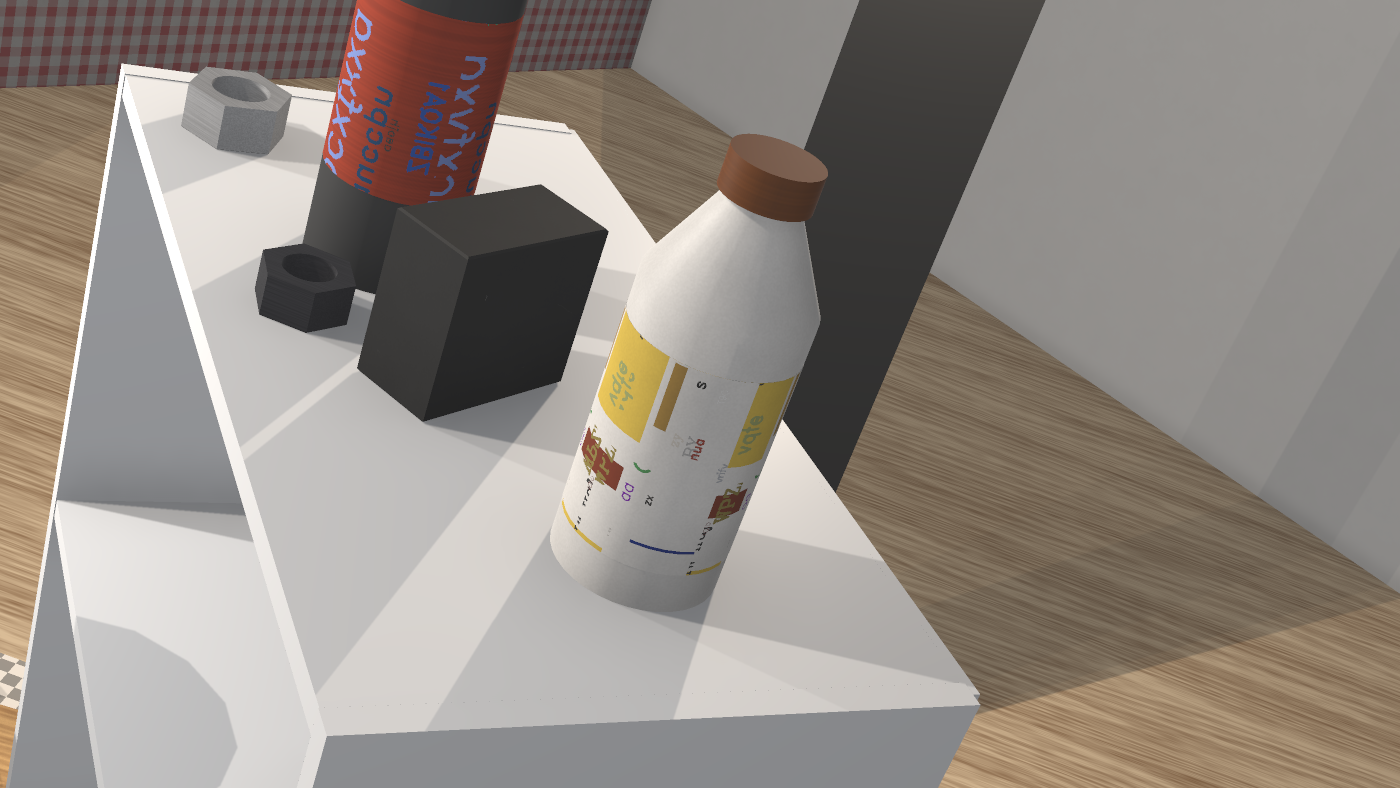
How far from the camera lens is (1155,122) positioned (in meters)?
3.63

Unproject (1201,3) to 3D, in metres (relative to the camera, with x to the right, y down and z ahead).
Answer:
(1.021, -0.795, 3.519)

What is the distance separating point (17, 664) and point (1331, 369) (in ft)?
9.52

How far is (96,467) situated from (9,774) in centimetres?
21.9

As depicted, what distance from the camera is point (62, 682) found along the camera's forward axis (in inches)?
37.08

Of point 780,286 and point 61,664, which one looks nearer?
point 780,286

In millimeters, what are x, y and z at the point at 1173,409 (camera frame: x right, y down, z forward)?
(1015, 33, 3706)

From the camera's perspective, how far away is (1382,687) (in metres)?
3.10

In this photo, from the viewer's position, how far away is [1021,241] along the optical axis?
153.49 inches

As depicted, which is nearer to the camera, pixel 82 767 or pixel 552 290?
pixel 552 290

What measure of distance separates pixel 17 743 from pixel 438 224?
53.3 cm

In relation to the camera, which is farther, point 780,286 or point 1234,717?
point 1234,717

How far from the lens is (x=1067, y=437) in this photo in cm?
356.1

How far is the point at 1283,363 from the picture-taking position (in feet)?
11.55

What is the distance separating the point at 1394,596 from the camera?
3.41m

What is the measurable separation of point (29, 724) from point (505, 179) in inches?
16.71

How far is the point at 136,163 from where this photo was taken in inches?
31.07
